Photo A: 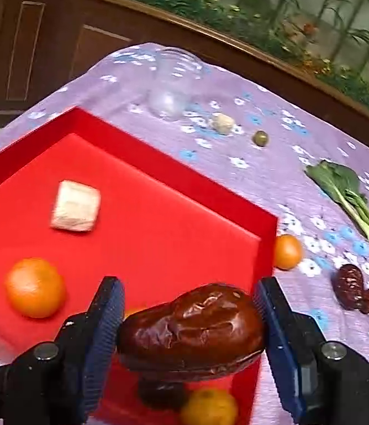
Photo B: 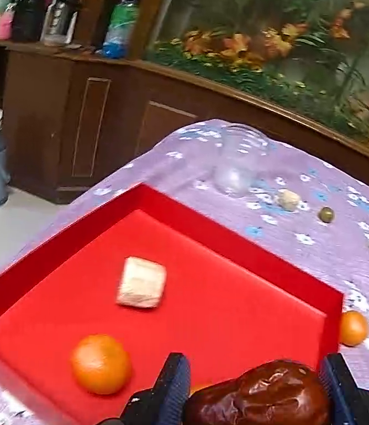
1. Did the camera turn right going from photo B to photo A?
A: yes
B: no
A
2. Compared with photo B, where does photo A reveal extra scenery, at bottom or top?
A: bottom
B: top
A
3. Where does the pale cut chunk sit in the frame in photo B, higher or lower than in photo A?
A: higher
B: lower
B
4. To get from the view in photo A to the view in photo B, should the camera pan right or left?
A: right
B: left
B
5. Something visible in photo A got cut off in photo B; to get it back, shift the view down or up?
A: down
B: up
A
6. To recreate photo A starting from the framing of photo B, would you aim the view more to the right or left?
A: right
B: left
A
